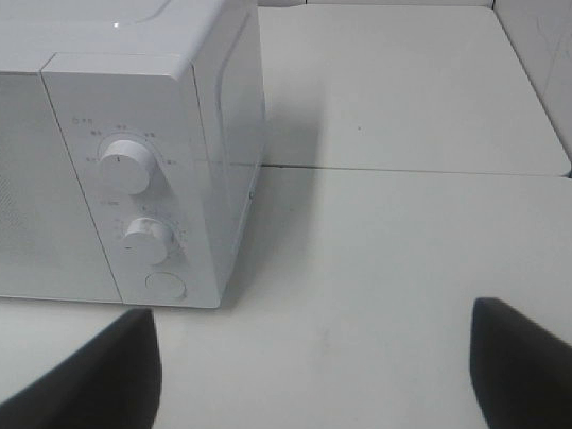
<question>Which has more distance from the camera: the spot at pixel (273, 164) or the spot at pixel (295, 428)?</question>
<answer>the spot at pixel (273, 164)</answer>
<question>So which is further, the spot at pixel (465, 200) or the spot at pixel (224, 150)?</question>
<answer>the spot at pixel (465, 200)</answer>
<question>depth check: the spot at pixel (225, 350) beyond the spot at pixel (468, 175)?</question>
<answer>no</answer>
<question>Let me know the depth of the spot at pixel (536, 48). Measure in mm. A rough figure will do. Write numbers in words.</question>
<answer>eight hundred nine millimetres</answer>
